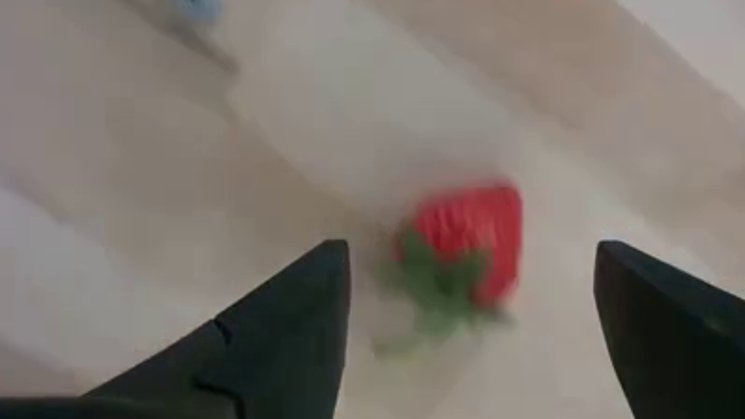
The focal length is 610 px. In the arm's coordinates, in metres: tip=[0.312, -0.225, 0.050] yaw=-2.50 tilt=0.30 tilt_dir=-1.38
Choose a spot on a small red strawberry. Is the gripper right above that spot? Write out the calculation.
Small red strawberry: pixel (465, 247)
Where the gripper would land: (441, 213)
Offset right in the picture: about 0.006 m
Offset up in the picture: about -0.010 m
Picture right, in the arm's axes = (cos(yaw), sin(yaw)) = (cos(-2.50), sin(-2.50)) = (-0.801, -0.598)
Picture up, in the arm's axes = (-sin(yaw), cos(yaw)) = (0.598, -0.801)
Move = offset right * picture right + offset up * picture up = 0.006 * (-0.801, -0.598) + (-0.010) * (0.598, -0.801) = (-0.011, 0.004) m
Target = tip + move = (0.312, -0.225) + (-0.011, 0.004) = (0.301, -0.221) m
Distance to move = sqrt((-0.011)^2 + 0.004^2) = 0.012 m
Lined up (within 0.02 m)? 0.012 < 0.02, so yes
